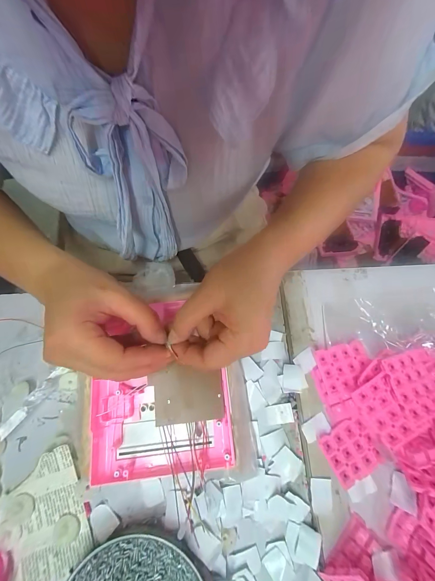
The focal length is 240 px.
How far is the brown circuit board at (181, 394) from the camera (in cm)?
24.4
